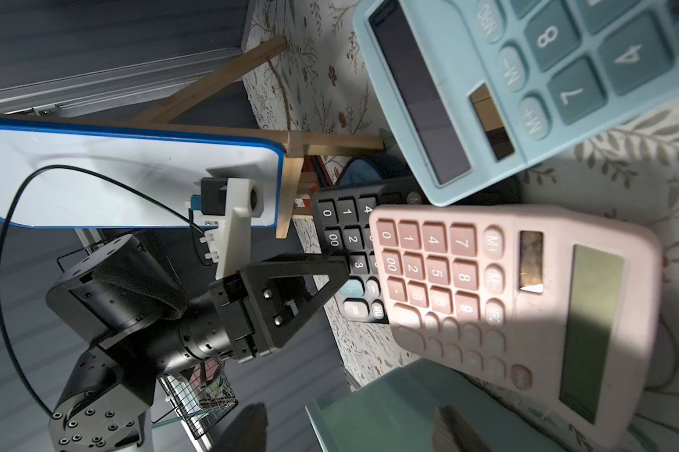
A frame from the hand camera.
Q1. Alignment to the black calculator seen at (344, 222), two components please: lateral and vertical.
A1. left 0.7 cm and up 0.7 cm

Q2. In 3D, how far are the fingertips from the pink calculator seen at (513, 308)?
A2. 12.0 cm

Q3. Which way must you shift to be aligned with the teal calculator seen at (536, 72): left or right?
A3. right

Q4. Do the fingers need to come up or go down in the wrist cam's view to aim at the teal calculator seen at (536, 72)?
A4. up

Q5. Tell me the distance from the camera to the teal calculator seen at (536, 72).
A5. 11.7 cm

